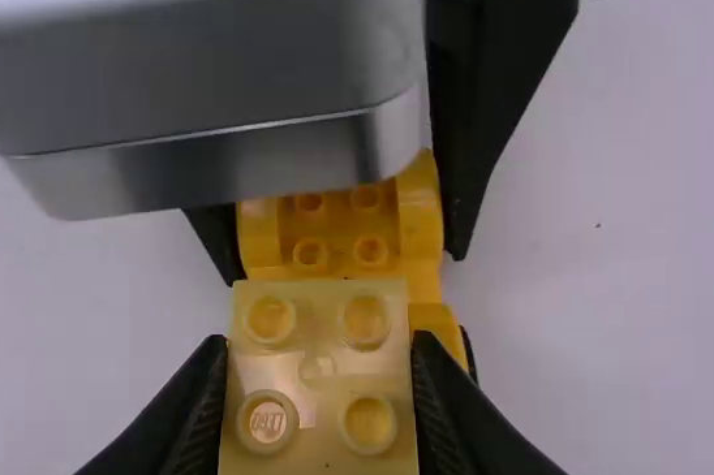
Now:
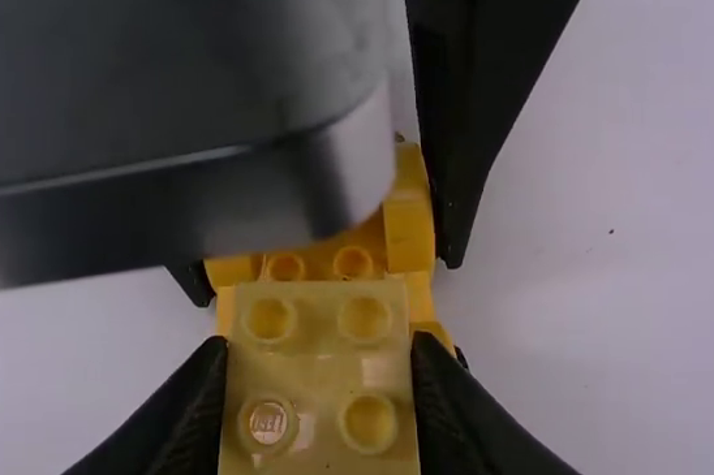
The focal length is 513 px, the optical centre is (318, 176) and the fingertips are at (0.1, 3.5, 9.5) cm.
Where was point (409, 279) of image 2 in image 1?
[413, 275]
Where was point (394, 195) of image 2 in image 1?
[409, 189]
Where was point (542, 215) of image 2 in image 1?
[536, 215]
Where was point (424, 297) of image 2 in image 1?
[433, 286]
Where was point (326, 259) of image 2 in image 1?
[347, 246]
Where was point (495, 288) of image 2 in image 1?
[496, 279]
